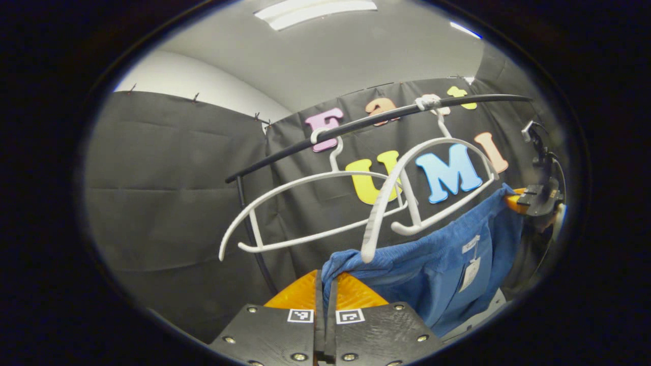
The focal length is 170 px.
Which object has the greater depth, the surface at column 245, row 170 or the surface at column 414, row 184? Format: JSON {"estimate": "surface at column 414, row 184"}
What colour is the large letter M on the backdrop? Light blue
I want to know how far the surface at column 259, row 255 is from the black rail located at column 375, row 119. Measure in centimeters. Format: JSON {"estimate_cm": 44.5}
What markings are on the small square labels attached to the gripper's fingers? They have black-and-white square patterns, like fiducial markers.
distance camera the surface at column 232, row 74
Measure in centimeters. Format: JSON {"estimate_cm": 163.6}
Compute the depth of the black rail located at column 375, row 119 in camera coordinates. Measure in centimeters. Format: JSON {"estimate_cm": 23.7}
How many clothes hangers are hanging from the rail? Two
